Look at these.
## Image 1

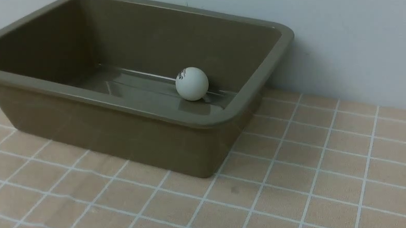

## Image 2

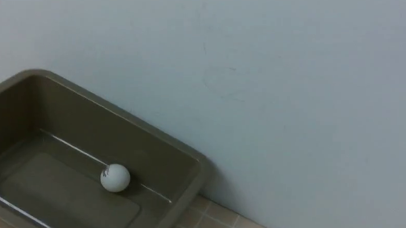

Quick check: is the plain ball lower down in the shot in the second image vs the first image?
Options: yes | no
yes
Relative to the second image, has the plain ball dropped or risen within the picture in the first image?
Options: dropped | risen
risen
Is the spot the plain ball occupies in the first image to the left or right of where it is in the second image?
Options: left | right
right
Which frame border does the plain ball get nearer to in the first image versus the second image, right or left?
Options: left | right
right
